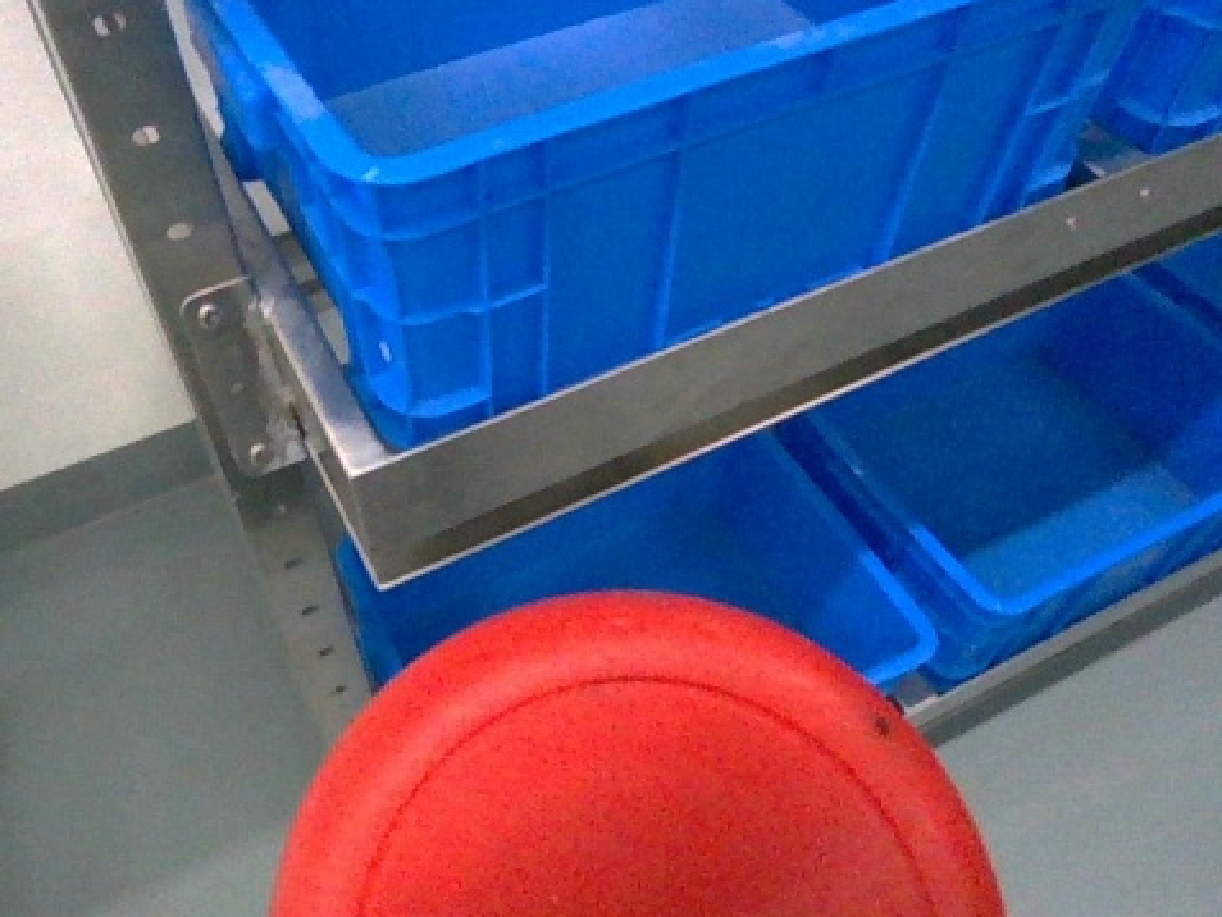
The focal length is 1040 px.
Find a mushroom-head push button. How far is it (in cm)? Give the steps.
Location: (639, 861)
Endpoints: (285, 849), (985, 849)
Apparent span = 985 − 285 = 700 px
Actual span ≈ 5.3 cm
Distance = focal length × actual span / apparent span = 1040 × 5.3 / 700 = 7.9 cm
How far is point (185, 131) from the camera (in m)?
0.469
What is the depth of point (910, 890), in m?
0.074
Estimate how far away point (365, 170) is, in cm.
36.8
